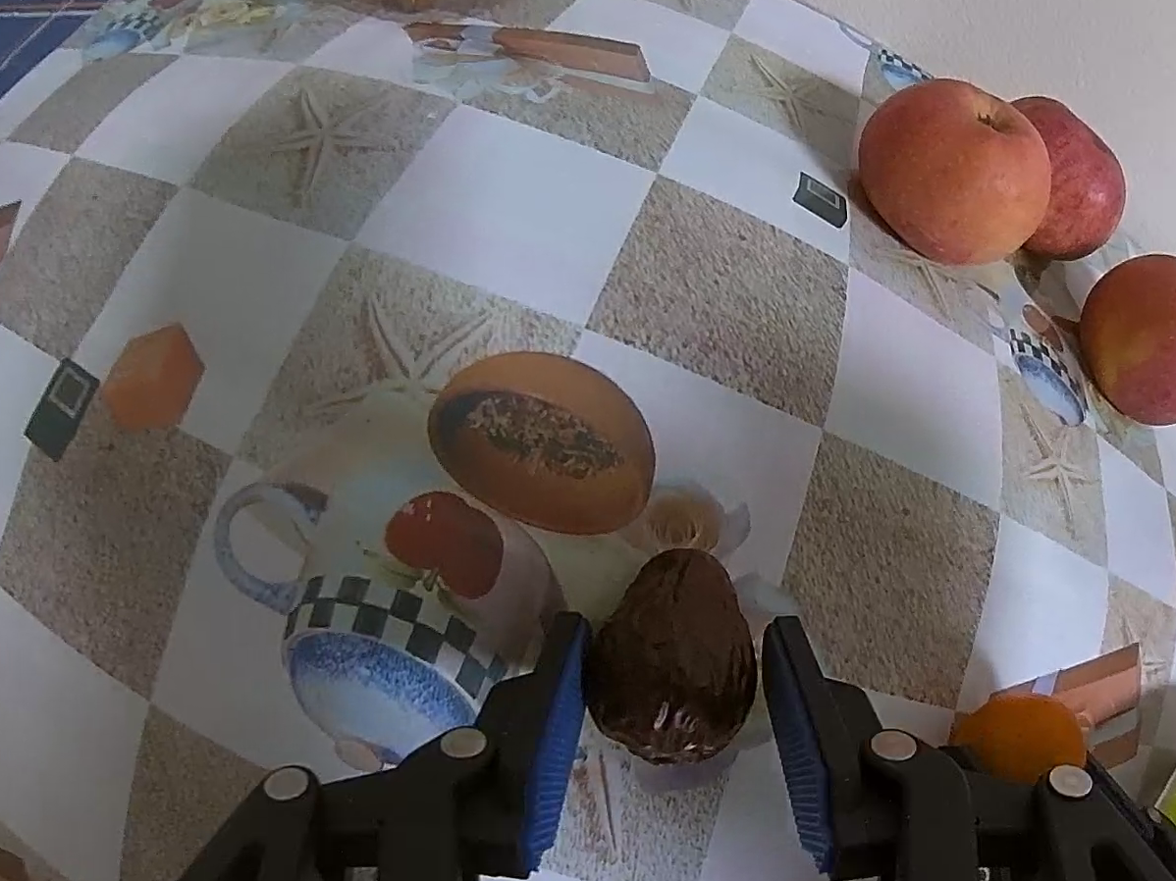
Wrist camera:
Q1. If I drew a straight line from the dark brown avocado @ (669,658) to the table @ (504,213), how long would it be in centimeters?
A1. 12.1

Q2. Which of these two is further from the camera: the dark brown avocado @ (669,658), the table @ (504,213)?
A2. table

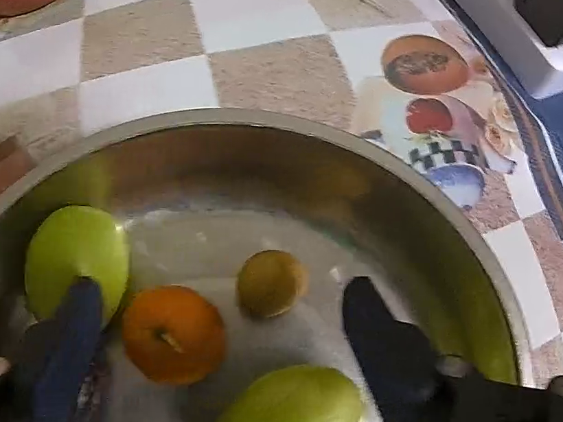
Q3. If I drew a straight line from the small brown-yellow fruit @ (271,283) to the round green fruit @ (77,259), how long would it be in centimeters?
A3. 7.0

